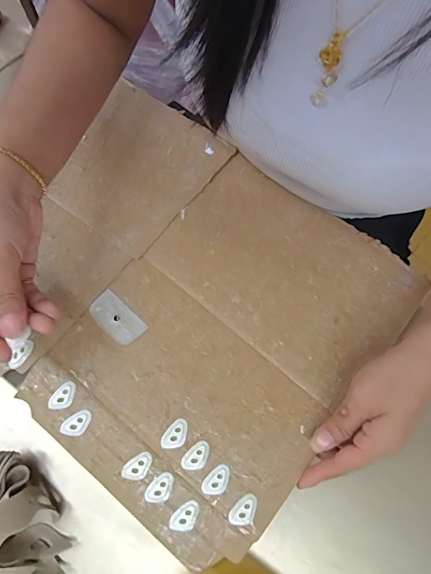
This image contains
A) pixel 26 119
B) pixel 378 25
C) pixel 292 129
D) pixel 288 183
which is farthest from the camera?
pixel 288 183

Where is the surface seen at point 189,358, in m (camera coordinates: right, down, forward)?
(-0.023, 0.062, 0.338)

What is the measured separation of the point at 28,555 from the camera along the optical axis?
0.305m

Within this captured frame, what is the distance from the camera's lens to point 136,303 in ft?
1.152

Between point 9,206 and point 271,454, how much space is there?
27.3cm

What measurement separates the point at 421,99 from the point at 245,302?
20.5 cm

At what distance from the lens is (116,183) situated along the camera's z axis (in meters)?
0.395

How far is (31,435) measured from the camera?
0.342m

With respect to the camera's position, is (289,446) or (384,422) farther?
(289,446)

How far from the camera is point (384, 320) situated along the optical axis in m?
0.362

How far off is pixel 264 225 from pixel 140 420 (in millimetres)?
215

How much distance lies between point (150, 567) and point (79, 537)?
0.206 feet

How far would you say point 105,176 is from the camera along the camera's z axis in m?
0.400

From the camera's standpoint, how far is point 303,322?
356 millimetres

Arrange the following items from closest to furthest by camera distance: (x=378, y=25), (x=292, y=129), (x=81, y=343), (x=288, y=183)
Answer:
(x=378, y=25) < (x=292, y=129) < (x=81, y=343) < (x=288, y=183)

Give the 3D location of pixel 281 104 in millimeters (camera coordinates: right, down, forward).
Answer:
(43, -119, 253)

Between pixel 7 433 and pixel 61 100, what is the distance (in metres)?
0.289

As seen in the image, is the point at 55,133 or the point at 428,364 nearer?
the point at 428,364

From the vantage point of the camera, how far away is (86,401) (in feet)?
1.059

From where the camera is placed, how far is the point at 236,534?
0.298m

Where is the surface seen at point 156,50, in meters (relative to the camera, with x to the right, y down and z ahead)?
(-0.075, -0.298, 0.489)

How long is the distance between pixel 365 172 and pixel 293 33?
0.096 meters

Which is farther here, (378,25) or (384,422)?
(384,422)
